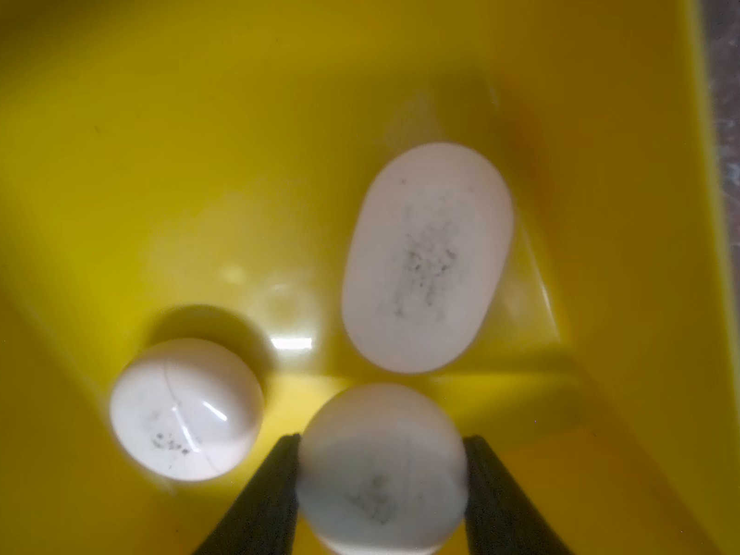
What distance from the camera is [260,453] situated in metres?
0.133

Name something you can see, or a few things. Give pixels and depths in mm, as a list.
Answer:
- pale pink earphone case [382,480]: 82 mm

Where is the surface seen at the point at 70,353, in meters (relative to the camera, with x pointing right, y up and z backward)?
(-0.113, -0.027, -0.121)

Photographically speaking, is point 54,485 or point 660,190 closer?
point 660,190

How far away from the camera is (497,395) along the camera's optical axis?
0.121 metres

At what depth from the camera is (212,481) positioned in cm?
13.7

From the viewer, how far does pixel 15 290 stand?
11.3 centimetres

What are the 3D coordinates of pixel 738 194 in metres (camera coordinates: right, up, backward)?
(0.124, 0.026, -0.101)

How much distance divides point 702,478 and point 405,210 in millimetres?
88

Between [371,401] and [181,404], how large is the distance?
61 mm

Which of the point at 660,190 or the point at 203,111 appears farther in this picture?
the point at 203,111

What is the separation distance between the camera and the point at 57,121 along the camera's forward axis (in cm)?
9.9

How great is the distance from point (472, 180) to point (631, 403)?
0.074 meters

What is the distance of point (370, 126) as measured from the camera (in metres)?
0.096

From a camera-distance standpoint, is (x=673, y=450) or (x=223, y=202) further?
(x=223, y=202)

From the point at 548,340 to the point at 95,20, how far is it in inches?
6.81

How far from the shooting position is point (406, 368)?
0.089 meters

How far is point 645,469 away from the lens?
9.1 centimetres
